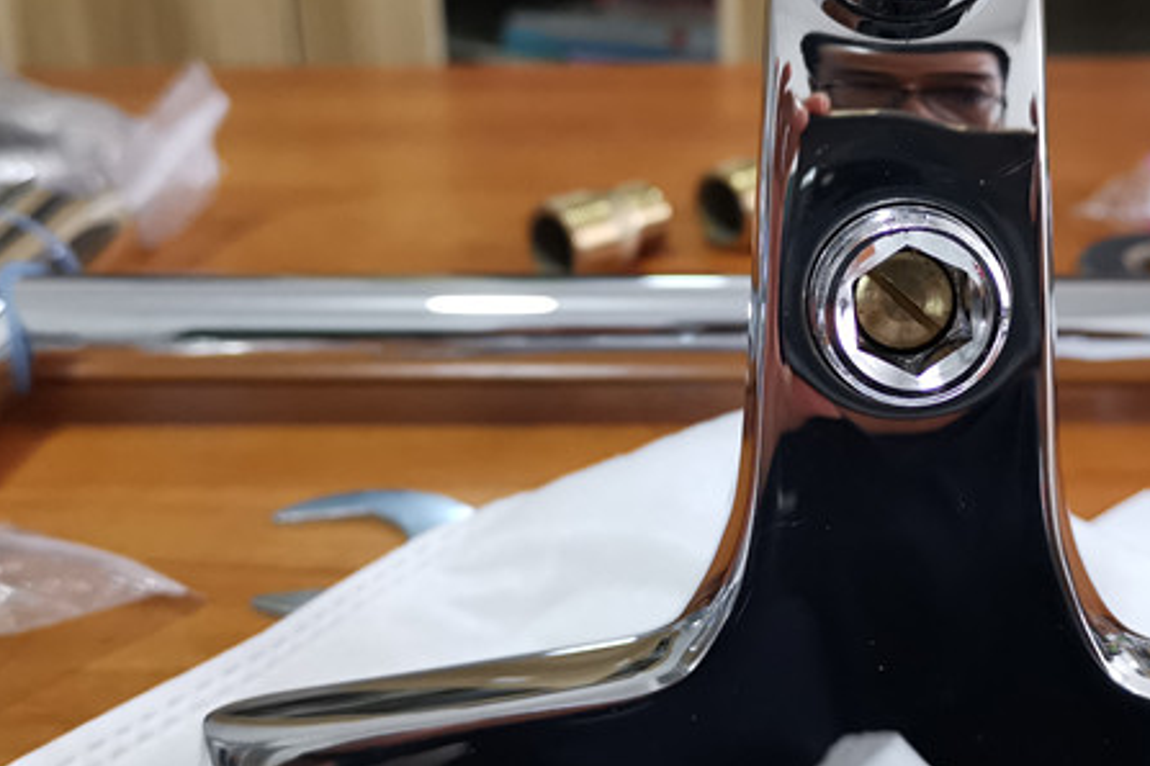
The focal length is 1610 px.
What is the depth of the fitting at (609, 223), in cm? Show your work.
Edge pixels: (528, 239), (671, 218)
Real size ≈ 4.5 cm
Size in the image = √((671 − 528)² + (239 − 218)²) = 145 px
Depth = focal length × real size ÷ size in the image = 1610 × 4.5 ÷ 145 = 50.0 cm
